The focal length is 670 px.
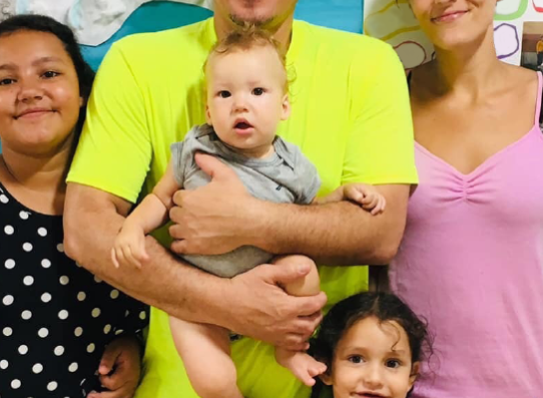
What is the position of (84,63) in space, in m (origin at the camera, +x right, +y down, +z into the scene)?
(-0.39, -0.28, 1.39)

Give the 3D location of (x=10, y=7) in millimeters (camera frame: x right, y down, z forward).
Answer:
(-618, -453, 1587)

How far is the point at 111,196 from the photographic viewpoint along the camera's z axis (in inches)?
48.1

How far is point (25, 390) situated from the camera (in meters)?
1.28

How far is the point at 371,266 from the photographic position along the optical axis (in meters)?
1.43

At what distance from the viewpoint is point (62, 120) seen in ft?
4.22

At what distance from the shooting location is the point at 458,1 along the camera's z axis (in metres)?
1.35

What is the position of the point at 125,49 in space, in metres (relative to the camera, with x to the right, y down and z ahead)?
(-0.29, -0.29, 1.32)

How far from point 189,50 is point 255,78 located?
0.25 m

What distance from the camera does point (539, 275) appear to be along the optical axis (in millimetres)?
1382

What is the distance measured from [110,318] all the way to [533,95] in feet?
3.22

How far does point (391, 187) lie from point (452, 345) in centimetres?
38

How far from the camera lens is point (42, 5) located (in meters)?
1.59

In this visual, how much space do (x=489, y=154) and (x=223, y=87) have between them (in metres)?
0.56

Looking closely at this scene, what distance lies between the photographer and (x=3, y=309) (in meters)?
1.28

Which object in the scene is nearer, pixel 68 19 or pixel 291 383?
pixel 291 383

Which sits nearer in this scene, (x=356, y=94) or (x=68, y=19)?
(x=356, y=94)

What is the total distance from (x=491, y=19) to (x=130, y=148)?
0.77 meters

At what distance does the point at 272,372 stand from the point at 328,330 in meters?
0.14

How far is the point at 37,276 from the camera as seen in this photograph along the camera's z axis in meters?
1.28

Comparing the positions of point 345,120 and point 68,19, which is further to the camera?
point 68,19
